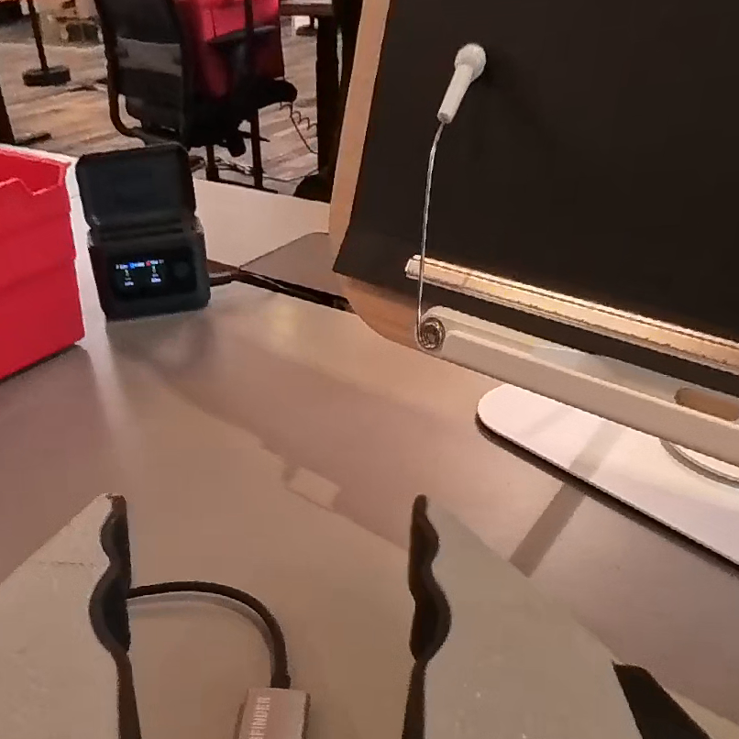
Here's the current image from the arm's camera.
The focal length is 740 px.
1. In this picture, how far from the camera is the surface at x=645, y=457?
~365 millimetres
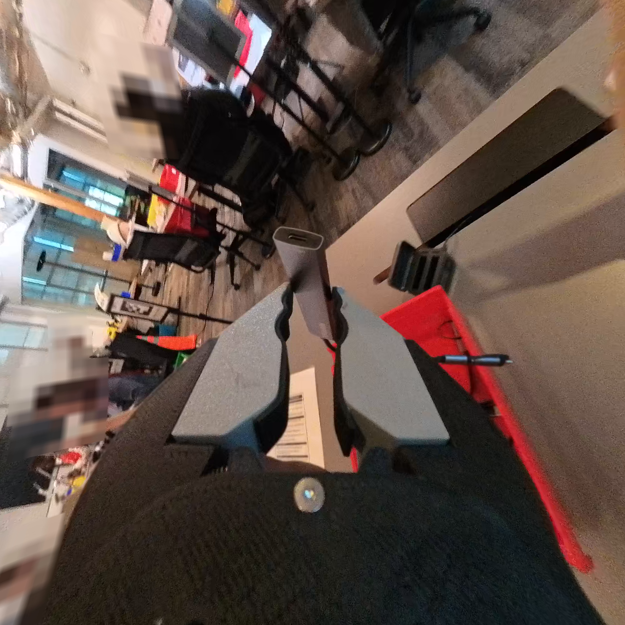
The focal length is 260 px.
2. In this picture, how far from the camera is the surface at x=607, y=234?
~309 millimetres
